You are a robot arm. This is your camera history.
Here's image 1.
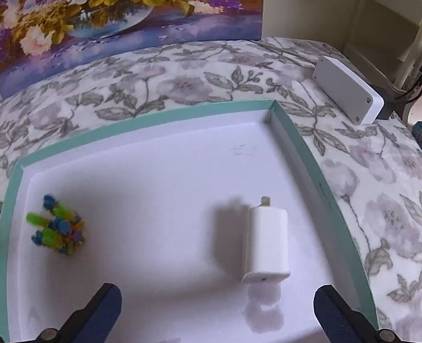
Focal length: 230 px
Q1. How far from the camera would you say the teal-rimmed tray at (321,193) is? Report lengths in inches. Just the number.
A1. 7

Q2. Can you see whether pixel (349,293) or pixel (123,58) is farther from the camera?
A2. pixel (123,58)

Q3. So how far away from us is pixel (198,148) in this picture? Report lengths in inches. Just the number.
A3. 9

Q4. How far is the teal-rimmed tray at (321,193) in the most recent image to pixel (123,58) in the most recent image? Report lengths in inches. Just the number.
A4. 15

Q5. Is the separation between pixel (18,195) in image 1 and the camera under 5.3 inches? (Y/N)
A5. N.

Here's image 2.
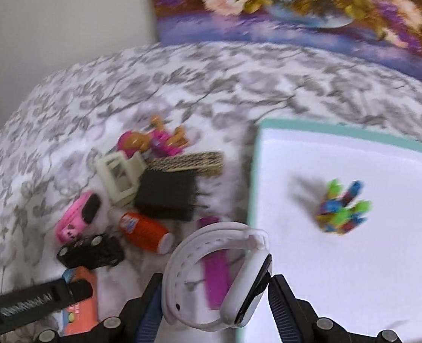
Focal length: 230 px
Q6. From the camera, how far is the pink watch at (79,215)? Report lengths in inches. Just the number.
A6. 8

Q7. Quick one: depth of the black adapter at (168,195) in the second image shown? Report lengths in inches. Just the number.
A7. 8

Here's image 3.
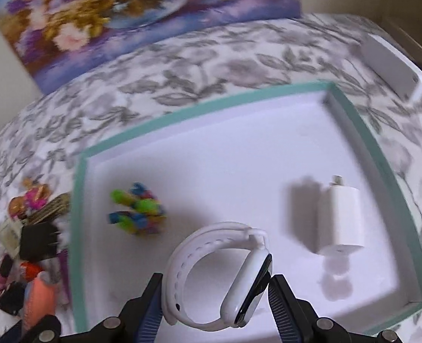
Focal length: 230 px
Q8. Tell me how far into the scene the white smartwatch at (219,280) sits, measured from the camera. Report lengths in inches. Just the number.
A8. 7

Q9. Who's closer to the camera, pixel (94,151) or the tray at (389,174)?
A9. tray at (389,174)

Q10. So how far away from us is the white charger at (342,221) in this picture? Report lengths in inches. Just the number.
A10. 5

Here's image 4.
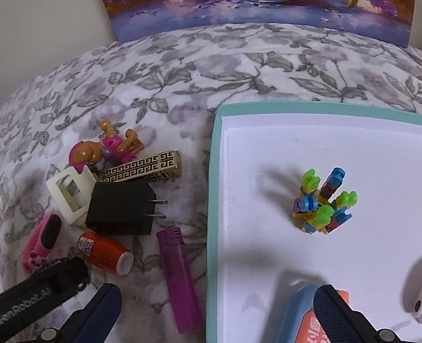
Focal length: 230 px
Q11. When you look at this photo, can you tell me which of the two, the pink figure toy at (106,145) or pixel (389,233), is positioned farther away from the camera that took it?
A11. pink figure toy at (106,145)

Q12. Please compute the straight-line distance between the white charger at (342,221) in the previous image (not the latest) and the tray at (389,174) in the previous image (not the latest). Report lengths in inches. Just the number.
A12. 3

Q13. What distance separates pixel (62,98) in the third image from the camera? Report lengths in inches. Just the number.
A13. 16

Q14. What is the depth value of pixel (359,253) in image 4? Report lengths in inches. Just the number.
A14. 6

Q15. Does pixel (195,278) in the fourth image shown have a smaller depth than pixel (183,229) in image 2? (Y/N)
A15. Y.

